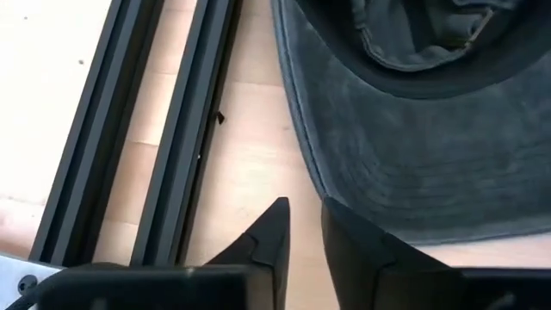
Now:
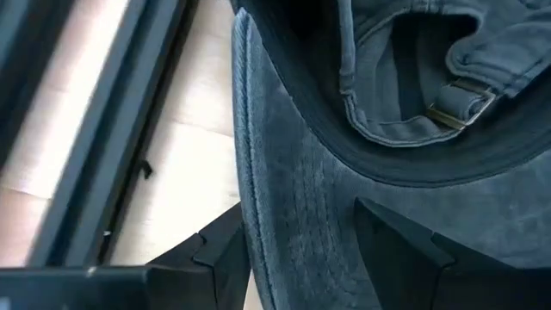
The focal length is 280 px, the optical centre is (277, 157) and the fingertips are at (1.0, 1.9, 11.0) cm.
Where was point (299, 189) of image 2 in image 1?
[331, 96]
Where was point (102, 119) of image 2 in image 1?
[187, 85]
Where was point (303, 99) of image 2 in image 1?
[326, 33]
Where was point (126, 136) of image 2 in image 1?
[204, 94]
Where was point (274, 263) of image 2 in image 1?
[315, 143]
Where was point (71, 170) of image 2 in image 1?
[169, 123]
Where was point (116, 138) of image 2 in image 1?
[198, 96]
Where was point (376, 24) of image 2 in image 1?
out of view
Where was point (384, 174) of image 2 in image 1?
[403, 91]
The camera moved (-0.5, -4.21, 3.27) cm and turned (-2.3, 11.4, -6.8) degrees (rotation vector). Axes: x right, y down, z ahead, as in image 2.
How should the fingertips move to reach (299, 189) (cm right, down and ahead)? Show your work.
In image 1: (331, 96)
Lens distortion: small
Corrected for the turn = (331, 96) rotated by (2.3, -11.4, 6.8) degrees = (282, 89)
Shift in y = 89 − 189 = -100 px
Pixels from centre = 89 − 157 = -68 px
Depth = (focal length × move down − pixels from centre × move ahead) / shift = (280 × (-4.21) − (-68) × 3.27) / (-100) = (-1178.8 − (-222.36)) / (-100) = -956.44 / (-100) = 9.6 cm
Right of the camera = (x − centre x) × depth / focal length = (299 − 277) × 9.6 / 280 = 0.8 cm
Down from the camera = (y − centre y) × depth / focal length = (189 − 157) × 9.6 / 280 = 1.1 cm
Offset = (right, down, depth) − fingertips = (0.8, 1.1, 9.6) − (1.0, 1.9, 11.0) = (-0.2, -0.8, -1.4) cm
Between the fingers? maybe
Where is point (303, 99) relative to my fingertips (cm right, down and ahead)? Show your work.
In image 1: (326, 33)
Lens distortion: small
Corrected for the turn = (326, 33) rotated by (2.3, -11.4, 6.8) degrees = (285, 25)
Shift in y = 25 − 99 = -74 px
Pixels from centre = 25 − 157 = -132 px
Depth = (focal length × move down − pixels from centre × move ahead) / shift = (280 × (-4.21) − (-132) × 3.27) / (-74) = (-1178.8 − (-431.64)) / (-74) = -747.16 / (-74) = 10.1 cm
Right of the camera = (x − centre x) × depth / focal length = (303 − 277) × 10.1 / 280 = 0.9 cm
Down from the camera = (y − centre y) × depth / focal length = (99 − 157) × 10.1 / 280 = -2.1 cm
Offset = (right, down, depth) − fingertips = (0.9, -2.1, 10.1) − (1.0, 1.9, 11.0) = (-0.1, -4.0, -0.9) cm
Between the fingers? no
